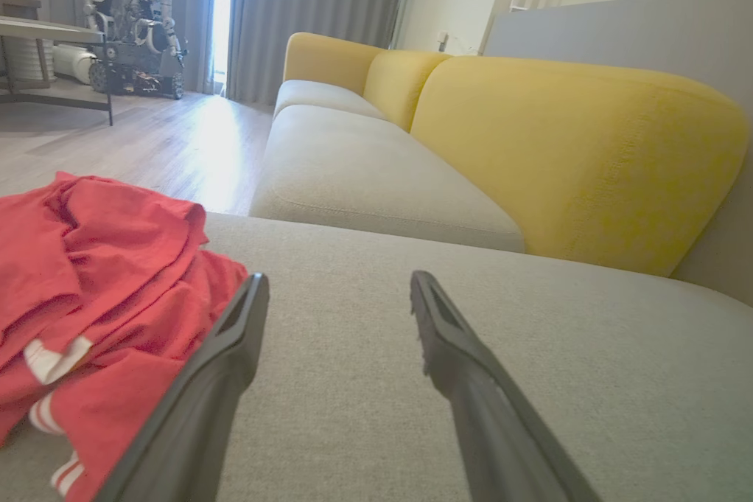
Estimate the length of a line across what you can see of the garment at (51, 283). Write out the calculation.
True size ~ 14.8 cm
Opposite edges: (13, 425), (80, 177)
Size in pixels = sqrt((80 - 13)**2 + (425 - 177)**2) = 257 px
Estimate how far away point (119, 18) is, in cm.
281.4
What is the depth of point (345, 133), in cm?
109.2
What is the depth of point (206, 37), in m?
3.23
